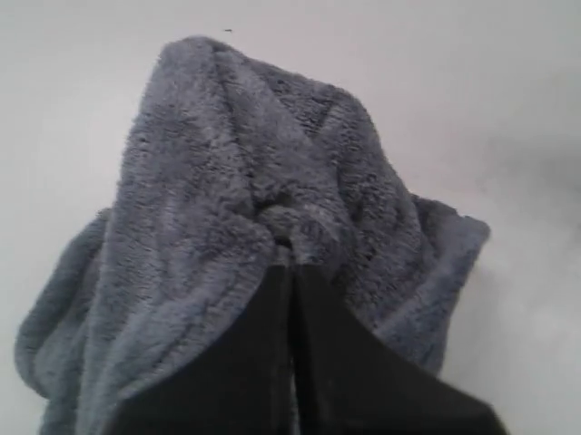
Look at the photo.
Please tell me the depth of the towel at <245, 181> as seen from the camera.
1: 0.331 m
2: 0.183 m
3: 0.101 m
2: 0.183 m
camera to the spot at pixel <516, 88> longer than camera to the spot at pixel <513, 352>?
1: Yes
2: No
1: Yes
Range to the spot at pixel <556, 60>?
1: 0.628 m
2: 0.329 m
2: 0.329 m
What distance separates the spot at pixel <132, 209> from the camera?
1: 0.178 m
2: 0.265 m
1: 0.178 m
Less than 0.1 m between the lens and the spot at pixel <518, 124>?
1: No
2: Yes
1: No
